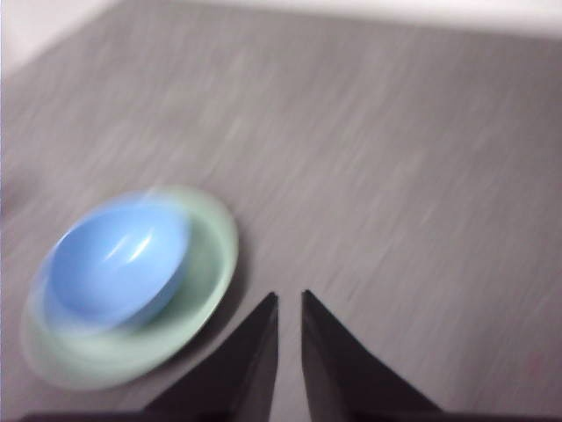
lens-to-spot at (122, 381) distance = 35cm
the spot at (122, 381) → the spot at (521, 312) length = 36cm
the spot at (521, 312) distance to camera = 35cm
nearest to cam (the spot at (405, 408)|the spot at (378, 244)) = the spot at (405, 408)
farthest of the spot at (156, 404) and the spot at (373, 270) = the spot at (373, 270)
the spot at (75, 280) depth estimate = 40cm
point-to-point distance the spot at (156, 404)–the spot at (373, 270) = 35cm
